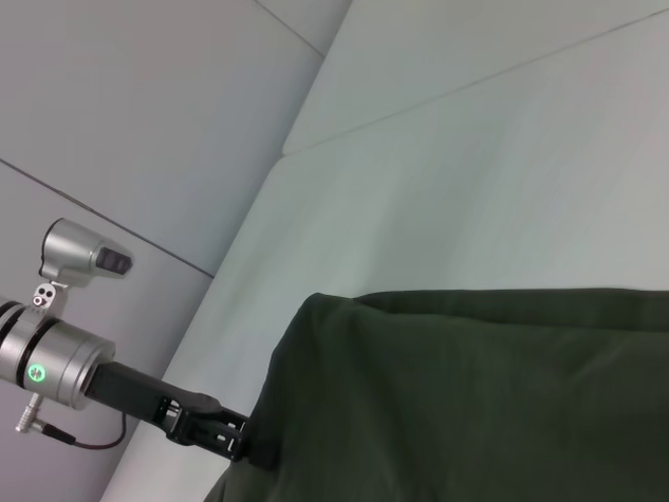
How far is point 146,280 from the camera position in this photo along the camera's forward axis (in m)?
0.882

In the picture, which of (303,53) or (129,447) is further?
(303,53)

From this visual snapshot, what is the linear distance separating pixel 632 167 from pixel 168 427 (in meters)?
0.379

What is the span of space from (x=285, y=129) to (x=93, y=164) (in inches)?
11.23

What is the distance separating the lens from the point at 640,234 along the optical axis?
34.6 cm

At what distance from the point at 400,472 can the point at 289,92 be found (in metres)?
0.716

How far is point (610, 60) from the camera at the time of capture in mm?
441

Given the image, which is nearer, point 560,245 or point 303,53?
point 560,245

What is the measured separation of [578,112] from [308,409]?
0.963ft

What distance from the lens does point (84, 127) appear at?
0.841m

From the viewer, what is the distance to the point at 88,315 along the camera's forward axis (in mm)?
846

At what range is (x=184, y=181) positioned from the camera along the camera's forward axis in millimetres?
907

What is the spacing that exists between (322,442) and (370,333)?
86mm

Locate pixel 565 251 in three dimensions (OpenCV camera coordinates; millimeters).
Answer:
(139, 0, 384)

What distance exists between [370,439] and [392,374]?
0.048 m

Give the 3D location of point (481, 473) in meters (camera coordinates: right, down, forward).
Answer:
(0.079, 0.120, 0.347)

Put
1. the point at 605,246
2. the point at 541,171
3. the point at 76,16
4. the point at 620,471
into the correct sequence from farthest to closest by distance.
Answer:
the point at 76,16 > the point at 541,171 > the point at 605,246 > the point at 620,471

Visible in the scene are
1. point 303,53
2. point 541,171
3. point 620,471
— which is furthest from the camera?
point 303,53

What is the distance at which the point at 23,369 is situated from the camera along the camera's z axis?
50.5cm

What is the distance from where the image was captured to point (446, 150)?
559 mm

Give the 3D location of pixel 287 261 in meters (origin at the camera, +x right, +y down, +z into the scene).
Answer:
(-0.052, 0.012, 0.722)

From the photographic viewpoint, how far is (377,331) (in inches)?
18.87
